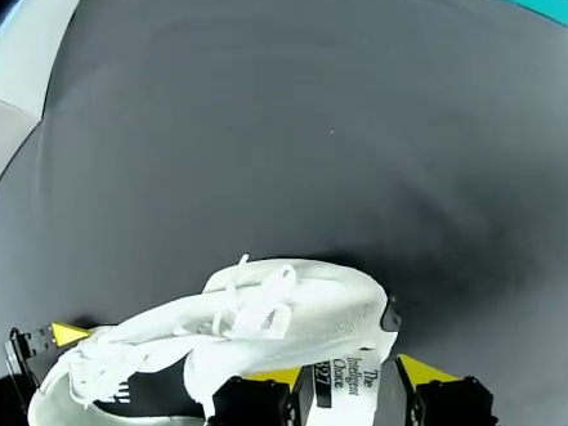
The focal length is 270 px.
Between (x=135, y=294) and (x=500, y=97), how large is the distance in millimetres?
365

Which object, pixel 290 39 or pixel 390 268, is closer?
pixel 390 268

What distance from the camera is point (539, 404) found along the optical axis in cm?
14.5

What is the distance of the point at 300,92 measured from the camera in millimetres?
192

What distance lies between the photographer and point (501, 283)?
167 millimetres

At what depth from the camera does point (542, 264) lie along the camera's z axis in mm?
163

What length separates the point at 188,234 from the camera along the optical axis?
7.51 inches

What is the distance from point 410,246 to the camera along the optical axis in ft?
0.580

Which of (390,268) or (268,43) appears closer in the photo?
(390,268)

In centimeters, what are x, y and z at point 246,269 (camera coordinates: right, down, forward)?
(-2.5, 3.6, 17.5)

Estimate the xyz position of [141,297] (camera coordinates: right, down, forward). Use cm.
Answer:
(-12.1, 6.1, 19.2)

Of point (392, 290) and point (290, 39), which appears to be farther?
point (290, 39)

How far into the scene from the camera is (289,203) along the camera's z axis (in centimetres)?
18.6

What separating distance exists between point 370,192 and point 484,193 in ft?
0.327

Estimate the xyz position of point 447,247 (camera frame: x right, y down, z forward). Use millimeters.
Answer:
(121, 23, 174)

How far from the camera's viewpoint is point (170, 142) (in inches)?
7.78

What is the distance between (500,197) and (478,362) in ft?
0.491

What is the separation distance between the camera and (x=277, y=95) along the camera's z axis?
19.3 centimetres

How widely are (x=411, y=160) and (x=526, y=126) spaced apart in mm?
143

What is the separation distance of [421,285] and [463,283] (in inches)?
1.48

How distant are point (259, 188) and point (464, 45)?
0.237 meters
